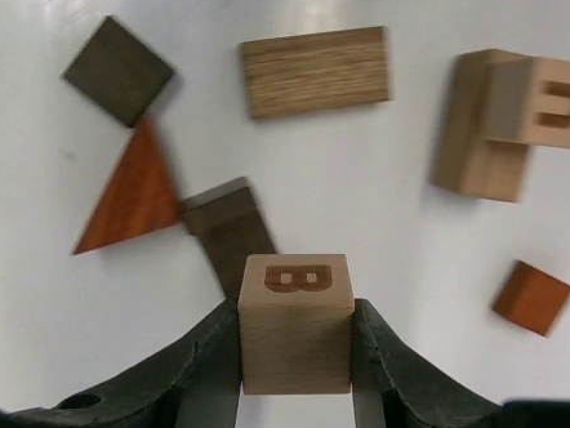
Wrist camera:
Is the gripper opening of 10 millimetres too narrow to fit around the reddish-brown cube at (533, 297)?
yes
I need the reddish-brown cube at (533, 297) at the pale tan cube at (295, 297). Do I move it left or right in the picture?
left
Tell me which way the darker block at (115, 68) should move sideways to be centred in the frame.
right
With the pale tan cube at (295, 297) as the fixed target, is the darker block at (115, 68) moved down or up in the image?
down
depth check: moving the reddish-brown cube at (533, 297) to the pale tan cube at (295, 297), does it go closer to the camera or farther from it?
closer
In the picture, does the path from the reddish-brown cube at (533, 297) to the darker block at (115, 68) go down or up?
up
